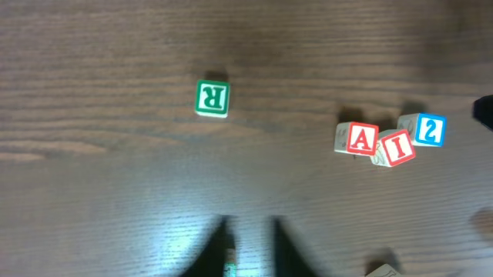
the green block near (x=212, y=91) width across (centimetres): 3
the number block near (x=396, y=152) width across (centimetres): 4
